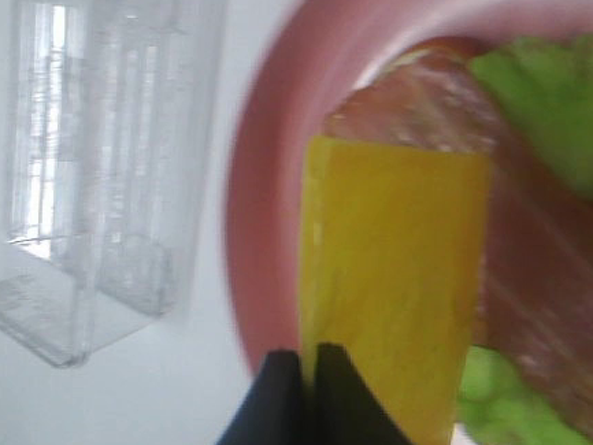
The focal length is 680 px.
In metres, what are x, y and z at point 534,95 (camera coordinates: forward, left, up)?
(0.179, -0.062, 0.033)

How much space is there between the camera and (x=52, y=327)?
28.8 cm

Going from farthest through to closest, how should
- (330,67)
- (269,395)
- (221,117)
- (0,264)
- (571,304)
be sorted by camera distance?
(0,264) → (221,117) → (330,67) → (571,304) → (269,395)

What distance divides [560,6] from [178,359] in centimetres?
20.7

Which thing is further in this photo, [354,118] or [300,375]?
[354,118]

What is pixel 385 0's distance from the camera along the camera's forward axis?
0.211 meters

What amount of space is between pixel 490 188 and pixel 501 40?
5.1 cm

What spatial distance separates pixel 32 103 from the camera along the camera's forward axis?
342 mm

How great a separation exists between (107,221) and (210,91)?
8.6 centimetres

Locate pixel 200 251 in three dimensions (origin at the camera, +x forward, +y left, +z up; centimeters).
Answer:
(28.9, 4.1, -1.2)

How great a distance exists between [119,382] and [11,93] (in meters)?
0.156

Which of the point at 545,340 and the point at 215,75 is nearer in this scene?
the point at 545,340

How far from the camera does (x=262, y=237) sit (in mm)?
243

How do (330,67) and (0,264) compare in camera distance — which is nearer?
(330,67)

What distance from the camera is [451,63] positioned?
7.27 inches

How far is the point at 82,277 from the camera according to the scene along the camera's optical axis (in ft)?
0.877

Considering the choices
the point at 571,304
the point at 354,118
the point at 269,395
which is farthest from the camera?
the point at 354,118

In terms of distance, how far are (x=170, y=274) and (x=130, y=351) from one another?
0.162ft

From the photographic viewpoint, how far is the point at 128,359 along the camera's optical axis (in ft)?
1.061

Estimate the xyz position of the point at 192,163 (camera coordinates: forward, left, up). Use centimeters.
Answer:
(28.6, 4.4, 2.5)

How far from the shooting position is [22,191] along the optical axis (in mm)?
354

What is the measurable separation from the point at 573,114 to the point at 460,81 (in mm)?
29

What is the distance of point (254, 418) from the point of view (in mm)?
91
